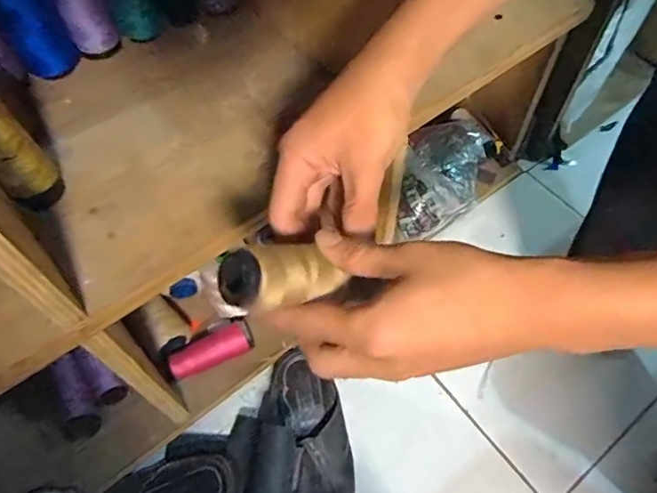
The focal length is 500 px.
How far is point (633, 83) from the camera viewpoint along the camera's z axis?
926 mm

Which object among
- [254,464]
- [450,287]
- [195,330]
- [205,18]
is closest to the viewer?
[450,287]

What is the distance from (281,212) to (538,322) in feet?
0.507

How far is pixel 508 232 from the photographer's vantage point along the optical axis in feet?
2.782

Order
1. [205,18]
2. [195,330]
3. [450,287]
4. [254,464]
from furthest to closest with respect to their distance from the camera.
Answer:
[195,330]
[254,464]
[205,18]
[450,287]

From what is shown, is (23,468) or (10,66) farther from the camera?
(23,468)

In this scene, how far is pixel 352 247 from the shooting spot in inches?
10.49

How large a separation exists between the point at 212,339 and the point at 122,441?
0.165m

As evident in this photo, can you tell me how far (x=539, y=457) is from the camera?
2.196 ft

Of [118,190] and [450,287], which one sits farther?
[118,190]

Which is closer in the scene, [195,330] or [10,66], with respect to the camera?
[10,66]

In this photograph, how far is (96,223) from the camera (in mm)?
439

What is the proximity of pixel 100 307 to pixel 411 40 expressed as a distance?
30.0 centimetres

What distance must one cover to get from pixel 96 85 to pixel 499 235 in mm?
640

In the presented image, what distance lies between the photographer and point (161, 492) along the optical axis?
2.016ft

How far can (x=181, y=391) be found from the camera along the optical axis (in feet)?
2.139

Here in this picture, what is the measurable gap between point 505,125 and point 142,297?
0.651 m

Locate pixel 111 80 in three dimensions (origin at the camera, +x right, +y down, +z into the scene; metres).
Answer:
(-0.232, -0.178, 0.543)

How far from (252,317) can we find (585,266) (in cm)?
54.6

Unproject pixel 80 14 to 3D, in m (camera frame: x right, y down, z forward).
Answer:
(-0.249, -0.233, 0.513)

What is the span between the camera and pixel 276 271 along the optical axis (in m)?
0.247

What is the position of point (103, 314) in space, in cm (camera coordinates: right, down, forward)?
(-17.5, 5.3, 39.7)

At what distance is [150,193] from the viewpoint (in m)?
0.458
